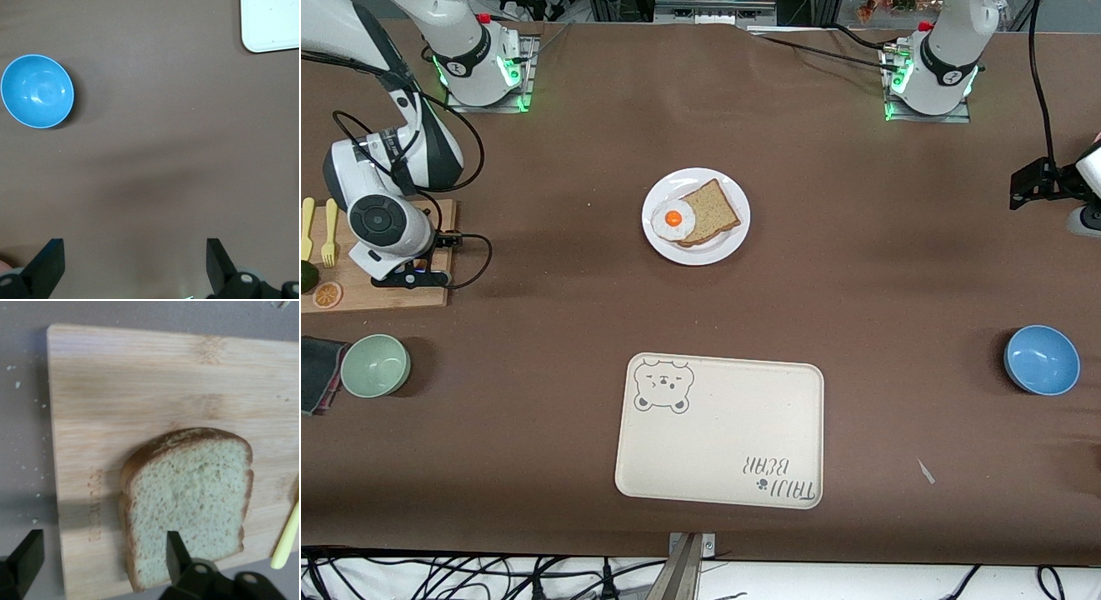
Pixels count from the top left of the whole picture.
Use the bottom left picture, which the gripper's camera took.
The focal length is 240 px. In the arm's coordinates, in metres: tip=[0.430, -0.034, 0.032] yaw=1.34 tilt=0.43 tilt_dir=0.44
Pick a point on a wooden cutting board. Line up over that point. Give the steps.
Wooden cutting board: at (128, 394)
Going straight down, the gripper lands at: (99, 516)
Gap right in the picture ≈ 0.022 m
Gap up in the picture ≈ 0.093 m
Picture right, in the arm's axes = (cos(yaw), sin(yaw)) = (cos(1.34), sin(1.34)) = (0.229, 0.973)
Picture up, in the arm's axes = (-sin(yaw), cos(yaw)) = (-0.973, 0.229)
Move = gap right × picture right + gap up × picture up = 0.022 × (0.229, 0.973) + 0.093 × (-0.973, 0.229) = (-0.085, 0.043) m
Goal = tip + move = (0.430, -0.034) + (-0.085, 0.043) = (0.345, 0.009) m
Length of the move = √((-0.085)² + 0.043²) = 0.095 m
Lined up already (within 0.02 m)? 0.095 ≥ 0.02, so no
